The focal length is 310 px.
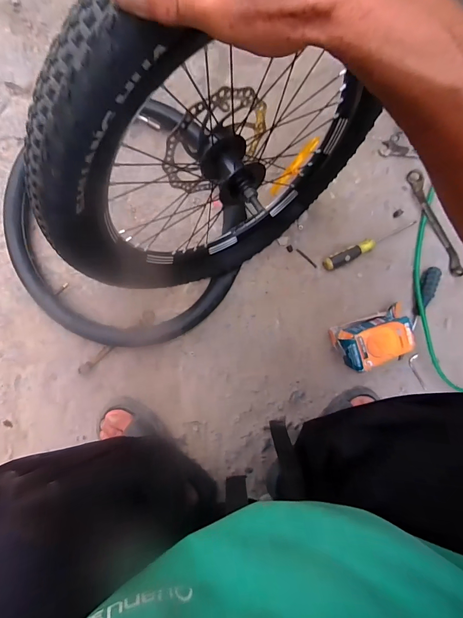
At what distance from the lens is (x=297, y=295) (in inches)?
24.07

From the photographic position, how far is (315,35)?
0.571ft

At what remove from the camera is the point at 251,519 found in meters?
0.28

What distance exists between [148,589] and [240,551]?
0.247 ft

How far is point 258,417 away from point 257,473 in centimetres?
12.1

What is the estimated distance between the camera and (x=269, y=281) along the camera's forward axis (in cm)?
61.3

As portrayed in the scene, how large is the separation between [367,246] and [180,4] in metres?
0.52

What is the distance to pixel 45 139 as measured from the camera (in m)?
0.22

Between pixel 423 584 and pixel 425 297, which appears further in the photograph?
pixel 425 297

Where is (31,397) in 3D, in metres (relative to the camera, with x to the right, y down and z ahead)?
(-0.395, 0.174, 0.610)

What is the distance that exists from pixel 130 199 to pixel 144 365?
1.050 ft

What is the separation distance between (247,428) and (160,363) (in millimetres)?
221

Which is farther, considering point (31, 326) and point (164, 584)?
point (31, 326)

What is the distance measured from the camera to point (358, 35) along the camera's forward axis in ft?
0.54

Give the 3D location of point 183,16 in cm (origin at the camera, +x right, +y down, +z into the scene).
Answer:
(-2.7, -16.1, 17.0)

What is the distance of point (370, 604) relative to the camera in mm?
198

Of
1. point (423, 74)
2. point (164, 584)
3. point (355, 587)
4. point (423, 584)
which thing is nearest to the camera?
point (423, 74)

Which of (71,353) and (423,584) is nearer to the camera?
(423,584)

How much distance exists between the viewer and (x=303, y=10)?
0.543 ft

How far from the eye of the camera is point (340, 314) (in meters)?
0.61

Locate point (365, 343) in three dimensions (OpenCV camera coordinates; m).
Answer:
(0.242, 0.062, 0.559)

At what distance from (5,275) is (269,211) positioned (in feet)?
1.67

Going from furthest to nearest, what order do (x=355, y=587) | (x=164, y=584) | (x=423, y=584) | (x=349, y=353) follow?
(x=349, y=353) → (x=164, y=584) → (x=355, y=587) → (x=423, y=584)
